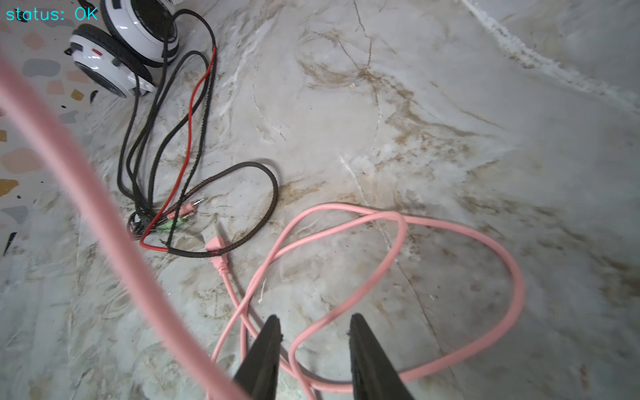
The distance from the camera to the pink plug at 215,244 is 8.0 inches.
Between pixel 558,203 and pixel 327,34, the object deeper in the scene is pixel 327,34.
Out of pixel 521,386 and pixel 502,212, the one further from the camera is pixel 502,212.
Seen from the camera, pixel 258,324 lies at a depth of 6.7 inches.
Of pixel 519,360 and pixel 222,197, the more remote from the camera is pixel 222,197.
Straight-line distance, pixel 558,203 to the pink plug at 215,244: 9.4 inches.
